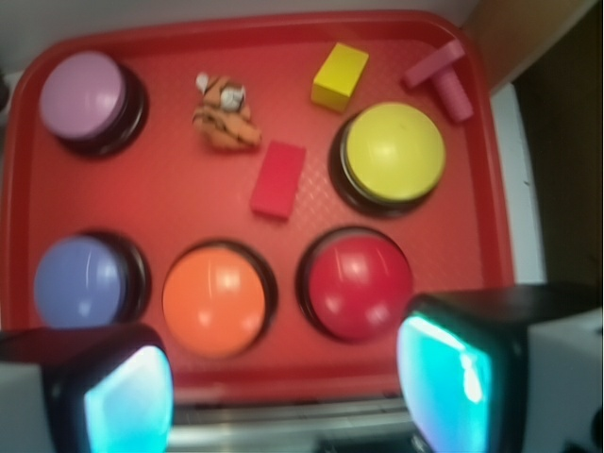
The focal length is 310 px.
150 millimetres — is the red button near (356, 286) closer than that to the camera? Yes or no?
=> No
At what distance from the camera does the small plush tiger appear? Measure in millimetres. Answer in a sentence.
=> The depth is 225 millimetres.
